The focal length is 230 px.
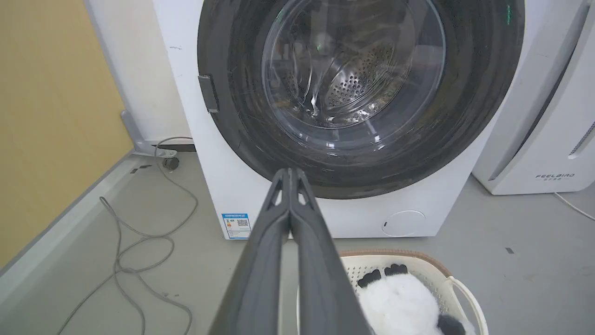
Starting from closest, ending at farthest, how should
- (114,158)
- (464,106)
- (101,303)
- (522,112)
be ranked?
(464,106)
(101,303)
(522,112)
(114,158)

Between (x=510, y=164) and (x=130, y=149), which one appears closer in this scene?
(x=510, y=164)

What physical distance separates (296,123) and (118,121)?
0.866m

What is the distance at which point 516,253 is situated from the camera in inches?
24.33

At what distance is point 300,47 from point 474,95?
0.294 metres

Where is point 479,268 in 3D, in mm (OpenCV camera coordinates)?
(496, 288, 590)

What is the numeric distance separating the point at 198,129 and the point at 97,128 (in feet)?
2.222

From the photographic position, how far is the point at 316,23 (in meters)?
0.365

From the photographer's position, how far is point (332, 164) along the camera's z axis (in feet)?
1.496

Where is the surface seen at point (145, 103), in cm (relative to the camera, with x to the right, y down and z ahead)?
(-64.2, -25.2, 96.8)

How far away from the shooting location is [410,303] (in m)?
0.407

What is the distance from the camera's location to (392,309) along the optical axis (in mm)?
410

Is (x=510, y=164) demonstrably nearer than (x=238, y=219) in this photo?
No

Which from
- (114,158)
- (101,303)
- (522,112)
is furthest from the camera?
(114,158)

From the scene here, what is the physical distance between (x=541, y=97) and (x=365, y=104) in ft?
1.863

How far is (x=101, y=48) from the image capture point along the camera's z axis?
0.815m

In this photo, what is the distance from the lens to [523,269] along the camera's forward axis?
22.75 inches

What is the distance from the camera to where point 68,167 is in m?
0.732

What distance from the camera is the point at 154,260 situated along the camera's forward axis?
2.137 feet

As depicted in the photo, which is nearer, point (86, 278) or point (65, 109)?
point (86, 278)

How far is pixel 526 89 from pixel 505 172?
0.270 metres

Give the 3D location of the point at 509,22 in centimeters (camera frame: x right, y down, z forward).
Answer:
(29.3, -19.0, 29.0)

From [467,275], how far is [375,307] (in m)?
0.333
